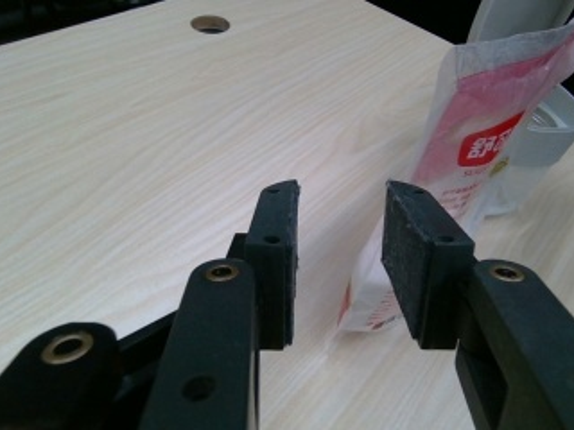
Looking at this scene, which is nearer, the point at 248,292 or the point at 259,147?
the point at 248,292

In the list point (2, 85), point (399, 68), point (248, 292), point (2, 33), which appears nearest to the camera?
point (248, 292)

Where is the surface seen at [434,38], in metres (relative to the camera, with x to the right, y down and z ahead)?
(0.215, -0.257, 0.550)

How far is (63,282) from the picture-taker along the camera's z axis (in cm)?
27.0

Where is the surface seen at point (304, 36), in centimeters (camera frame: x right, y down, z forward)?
(2.3, -23.5, 51.1)

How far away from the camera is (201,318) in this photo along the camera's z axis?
0.213 ft

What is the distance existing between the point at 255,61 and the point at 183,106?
117 mm

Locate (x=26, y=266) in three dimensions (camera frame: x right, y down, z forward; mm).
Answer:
(-176, 35, 275)

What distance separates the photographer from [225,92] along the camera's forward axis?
1.372 ft

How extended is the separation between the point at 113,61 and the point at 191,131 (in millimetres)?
143

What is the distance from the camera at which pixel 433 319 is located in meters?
0.08

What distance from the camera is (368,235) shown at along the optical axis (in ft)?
1.04

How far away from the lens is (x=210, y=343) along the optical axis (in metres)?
0.06

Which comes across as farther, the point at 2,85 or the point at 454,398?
the point at 2,85

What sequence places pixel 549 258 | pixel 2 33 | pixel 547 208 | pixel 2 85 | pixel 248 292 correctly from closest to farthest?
pixel 248 292, pixel 549 258, pixel 547 208, pixel 2 85, pixel 2 33

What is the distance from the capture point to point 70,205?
310 millimetres

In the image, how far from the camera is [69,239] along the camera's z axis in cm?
29.1

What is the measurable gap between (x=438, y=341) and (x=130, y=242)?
0.836 feet

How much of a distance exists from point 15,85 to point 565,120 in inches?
19.28

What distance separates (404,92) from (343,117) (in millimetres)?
100

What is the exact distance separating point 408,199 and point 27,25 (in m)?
1.57

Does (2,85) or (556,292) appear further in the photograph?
(2,85)

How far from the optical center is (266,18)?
53.1 cm
